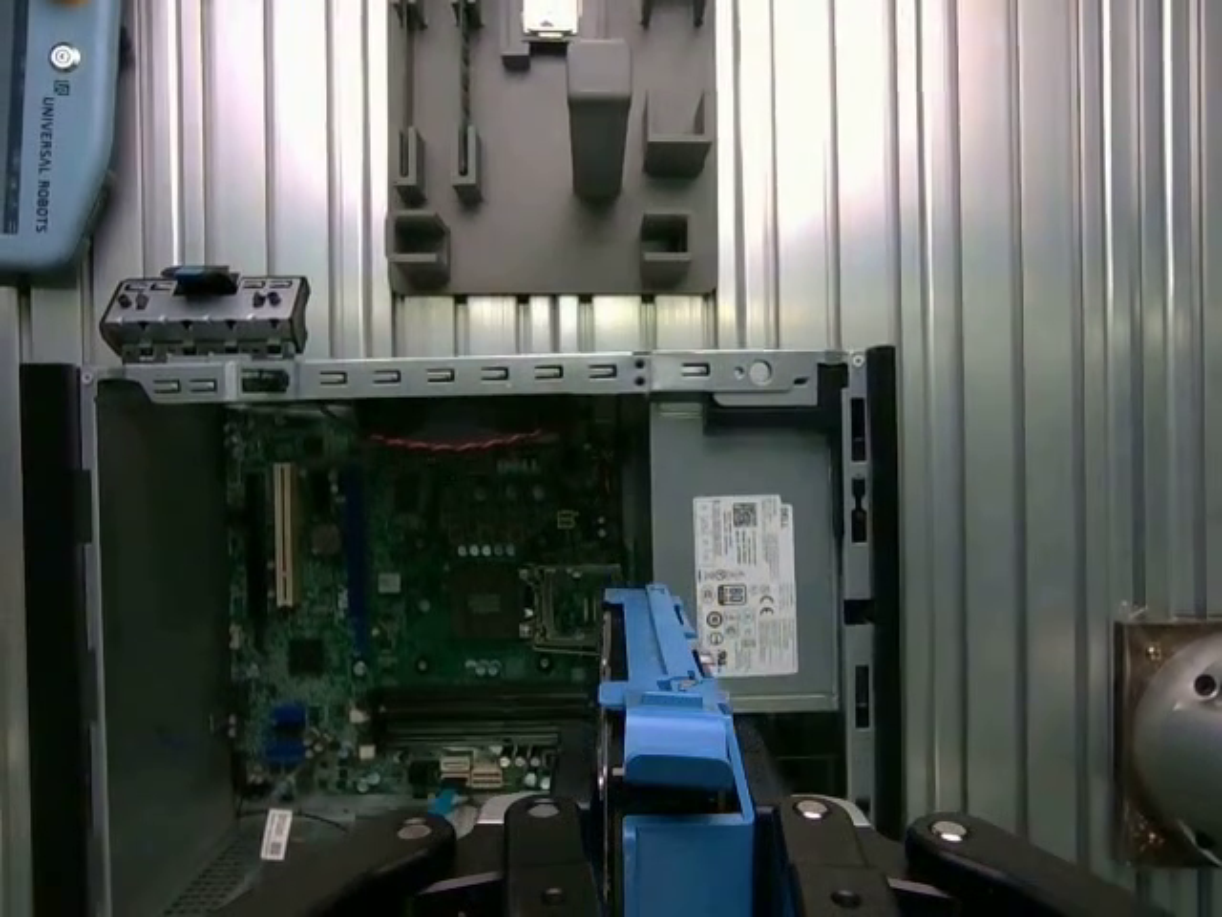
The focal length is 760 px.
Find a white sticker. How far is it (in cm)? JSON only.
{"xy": [745, 533], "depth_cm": 32.5}
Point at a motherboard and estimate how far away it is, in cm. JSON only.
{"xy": [426, 554], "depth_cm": 46.4}
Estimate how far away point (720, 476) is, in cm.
32.5
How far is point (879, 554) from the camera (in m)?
0.31
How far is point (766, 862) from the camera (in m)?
0.12
